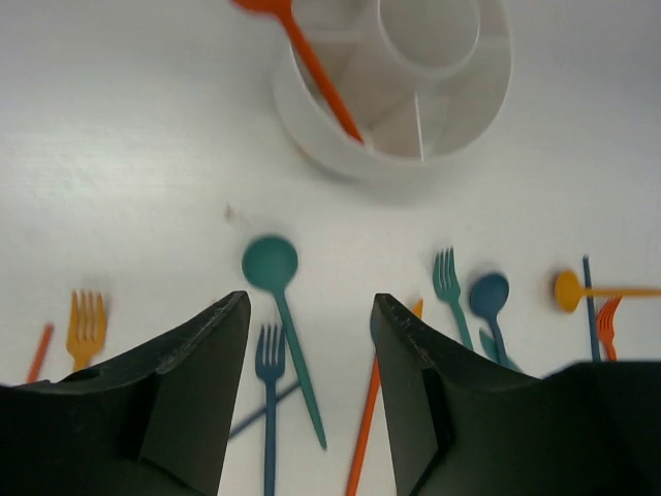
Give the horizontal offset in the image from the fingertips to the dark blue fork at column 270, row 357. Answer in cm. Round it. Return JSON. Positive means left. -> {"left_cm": 4}
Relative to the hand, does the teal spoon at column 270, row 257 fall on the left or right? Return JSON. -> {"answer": "left"}
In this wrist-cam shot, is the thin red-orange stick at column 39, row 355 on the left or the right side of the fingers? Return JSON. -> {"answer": "left"}
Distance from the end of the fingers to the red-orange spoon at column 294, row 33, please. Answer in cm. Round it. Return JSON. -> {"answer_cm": 15}
